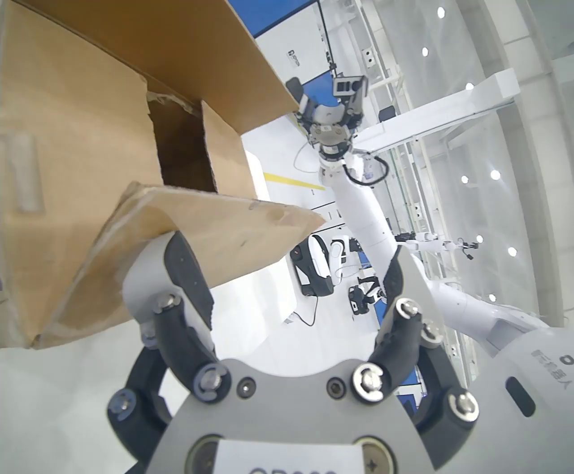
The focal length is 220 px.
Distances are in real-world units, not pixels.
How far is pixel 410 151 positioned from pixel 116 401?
6.858m

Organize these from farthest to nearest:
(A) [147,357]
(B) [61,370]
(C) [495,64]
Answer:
(C) [495,64]
(B) [61,370]
(A) [147,357]

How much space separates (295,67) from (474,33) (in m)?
4.401

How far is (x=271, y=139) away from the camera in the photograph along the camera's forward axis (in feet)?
9.213

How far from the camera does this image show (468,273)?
18.073 feet

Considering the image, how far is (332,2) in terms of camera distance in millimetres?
4048

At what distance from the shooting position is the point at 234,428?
53 millimetres

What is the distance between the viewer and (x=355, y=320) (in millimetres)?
4197

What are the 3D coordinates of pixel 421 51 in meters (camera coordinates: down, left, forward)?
(-4.302, -3.053, 4.626)

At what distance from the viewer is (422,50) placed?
4.622m

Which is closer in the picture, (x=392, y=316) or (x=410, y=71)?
(x=392, y=316)

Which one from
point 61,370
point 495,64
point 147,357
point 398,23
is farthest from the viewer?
point 398,23

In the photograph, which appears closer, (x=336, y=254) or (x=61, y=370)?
(x=61, y=370)

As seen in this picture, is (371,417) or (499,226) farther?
(499,226)

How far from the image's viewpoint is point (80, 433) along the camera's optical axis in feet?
0.682

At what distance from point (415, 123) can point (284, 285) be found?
550.8 cm

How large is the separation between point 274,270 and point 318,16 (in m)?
2.845

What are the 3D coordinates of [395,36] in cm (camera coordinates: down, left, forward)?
(-470.6, -245.9, 467.2)

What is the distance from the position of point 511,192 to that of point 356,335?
14.867 feet

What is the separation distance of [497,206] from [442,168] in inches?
62.52

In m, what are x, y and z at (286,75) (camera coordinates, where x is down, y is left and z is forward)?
(-2.204, 0.049, 2.851)

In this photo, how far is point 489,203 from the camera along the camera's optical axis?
16.240 ft

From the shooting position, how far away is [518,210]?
4.238m
